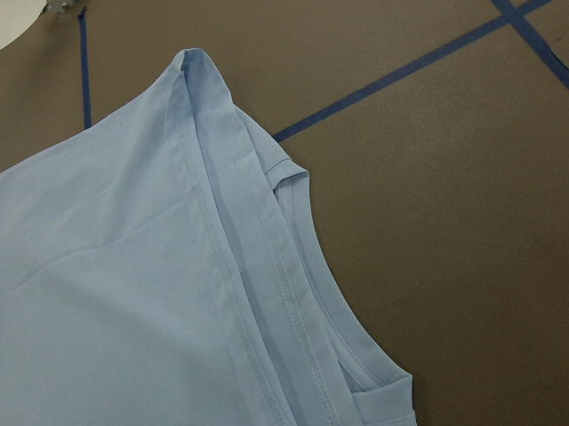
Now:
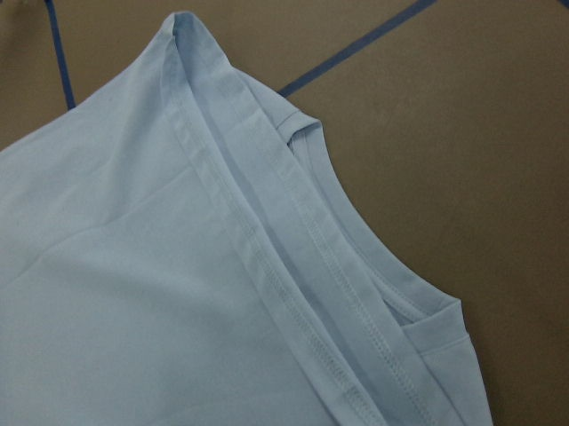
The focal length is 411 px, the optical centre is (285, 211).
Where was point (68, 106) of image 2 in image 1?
[84, 124]
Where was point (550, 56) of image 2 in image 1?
[539, 133]
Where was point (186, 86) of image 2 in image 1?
[190, 120]
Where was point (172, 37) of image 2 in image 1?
[181, 72]
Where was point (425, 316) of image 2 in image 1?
[376, 386]
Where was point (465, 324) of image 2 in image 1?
[413, 401]
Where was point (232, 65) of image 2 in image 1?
[234, 103]
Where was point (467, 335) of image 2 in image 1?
[413, 412]
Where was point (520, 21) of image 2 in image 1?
[514, 92]
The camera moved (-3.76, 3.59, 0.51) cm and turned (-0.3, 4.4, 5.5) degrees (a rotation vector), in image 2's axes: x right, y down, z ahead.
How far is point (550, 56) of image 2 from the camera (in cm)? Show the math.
In image 1: (539, 133)
Lens distortion: small
Without the rotation = (539, 133) rotated by (0.3, -4.4, -5.5) degrees = (489, 113)
Disparity in x = 489 - 550 = -61 px
Pixels from centre = 489 - 285 = 204 px
Depth = (focal length * move right - pixels from centre * move ahead) / disparity = (411 * (-3.76) - 204 * 0.51) / (-61) = (-1545.36 - 104.04) / (-61) = -1649.4 / (-61) = 27.0 cm
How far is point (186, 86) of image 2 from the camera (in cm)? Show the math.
In image 1: (190, 120)
Lens distortion: small
Without the rotation = (190, 120) rotated by (0.3, -4.4, -5.5) degrees = (147, 127)
Disparity in y = 127 - 86 = 41 px
Pixels from centre = 127 - 211 = -84 px
Depth = (focal length * move down - pixels from centre * move ahead) / disparity = (411 * 3.59 - (-84) * 0.51) / 41 = (1475.49 - (-42.84)) / 41 = 1518.33 / 41 = 37.0 cm
